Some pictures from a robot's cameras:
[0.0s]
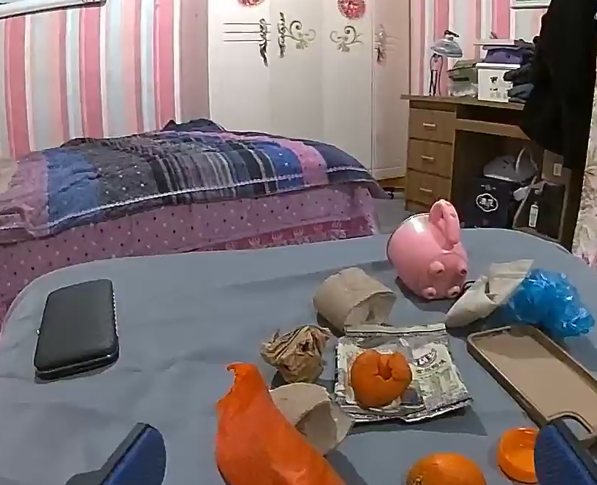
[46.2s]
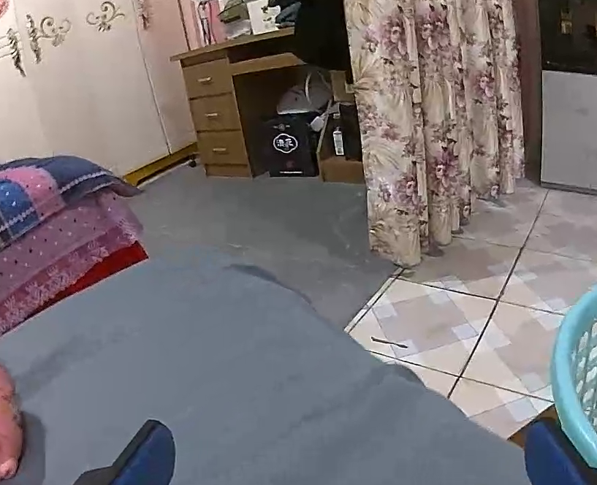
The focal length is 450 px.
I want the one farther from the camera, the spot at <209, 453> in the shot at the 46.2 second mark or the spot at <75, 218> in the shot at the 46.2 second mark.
spot at <75, 218> in the shot at the 46.2 second mark
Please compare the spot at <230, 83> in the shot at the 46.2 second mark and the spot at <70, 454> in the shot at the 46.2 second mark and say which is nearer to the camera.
spot at <70, 454> in the shot at the 46.2 second mark
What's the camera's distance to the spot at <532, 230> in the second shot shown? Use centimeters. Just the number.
138.6
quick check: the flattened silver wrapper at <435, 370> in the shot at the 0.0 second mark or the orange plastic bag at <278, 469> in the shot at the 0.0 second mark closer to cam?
orange plastic bag
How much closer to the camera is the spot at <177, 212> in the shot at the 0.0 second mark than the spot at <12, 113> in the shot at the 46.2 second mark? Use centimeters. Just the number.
87.1
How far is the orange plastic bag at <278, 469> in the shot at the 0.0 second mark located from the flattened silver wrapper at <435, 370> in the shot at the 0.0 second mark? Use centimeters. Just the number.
17.2
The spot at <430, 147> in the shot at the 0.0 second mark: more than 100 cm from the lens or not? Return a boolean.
true
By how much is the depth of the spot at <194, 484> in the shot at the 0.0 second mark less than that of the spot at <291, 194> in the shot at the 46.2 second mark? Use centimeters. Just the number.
180.9
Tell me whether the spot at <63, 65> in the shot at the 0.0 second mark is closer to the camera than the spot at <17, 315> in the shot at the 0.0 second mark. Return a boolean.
false
